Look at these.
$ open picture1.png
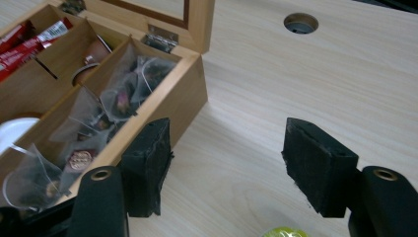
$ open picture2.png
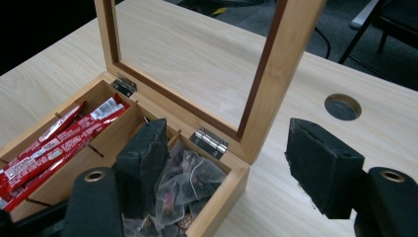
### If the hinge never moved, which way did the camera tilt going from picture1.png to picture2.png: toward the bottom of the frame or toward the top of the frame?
Toward the top of the frame.

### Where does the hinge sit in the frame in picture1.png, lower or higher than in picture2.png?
Higher.

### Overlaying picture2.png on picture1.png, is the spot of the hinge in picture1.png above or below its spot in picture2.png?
Above.

